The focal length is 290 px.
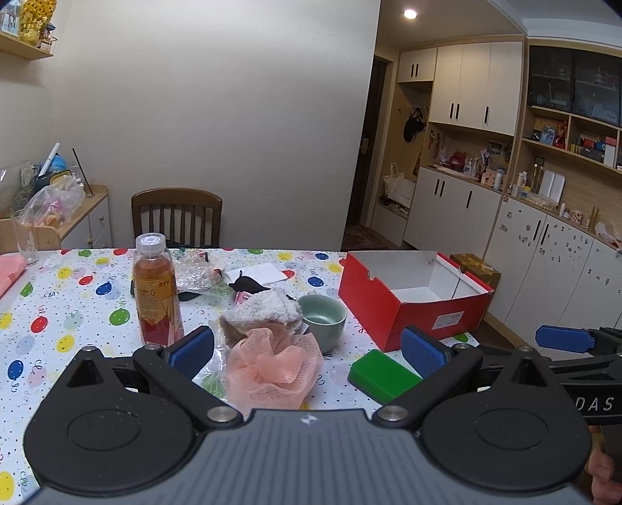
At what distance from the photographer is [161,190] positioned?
1.217 m

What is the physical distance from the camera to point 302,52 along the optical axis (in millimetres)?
1182

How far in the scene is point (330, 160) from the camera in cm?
149.6

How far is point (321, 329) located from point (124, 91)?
132.6cm

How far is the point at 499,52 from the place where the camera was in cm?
152.2

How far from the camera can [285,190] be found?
1.485 metres

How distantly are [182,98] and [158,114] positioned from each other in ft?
0.434

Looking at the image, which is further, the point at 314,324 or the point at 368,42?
the point at 368,42

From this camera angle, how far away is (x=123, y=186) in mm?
1160

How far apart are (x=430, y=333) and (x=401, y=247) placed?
8.642ft

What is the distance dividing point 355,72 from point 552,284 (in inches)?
72.05

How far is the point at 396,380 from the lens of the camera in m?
0.402

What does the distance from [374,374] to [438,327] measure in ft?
0.639

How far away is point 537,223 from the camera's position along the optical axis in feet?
5.104

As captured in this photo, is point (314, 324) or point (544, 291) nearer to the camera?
point (314, 324)

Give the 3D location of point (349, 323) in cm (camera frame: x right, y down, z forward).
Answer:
(8.4, 12.9, 57.9)

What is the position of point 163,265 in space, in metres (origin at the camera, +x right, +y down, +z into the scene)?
(-0.203, 0.009, 0.374)

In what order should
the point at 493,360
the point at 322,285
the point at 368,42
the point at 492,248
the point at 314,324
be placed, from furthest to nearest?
the point at 492,248
the point at 368,42
the point at 322,285
the point at 314,324
the point at 493,360

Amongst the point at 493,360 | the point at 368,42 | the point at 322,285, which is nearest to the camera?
the point at 493,360

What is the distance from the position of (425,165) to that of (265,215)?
6.443 ft

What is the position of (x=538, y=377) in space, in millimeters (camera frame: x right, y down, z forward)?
(74, 38, 66)

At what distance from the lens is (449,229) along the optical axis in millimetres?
2365

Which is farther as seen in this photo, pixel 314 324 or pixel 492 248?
pixel 492 248
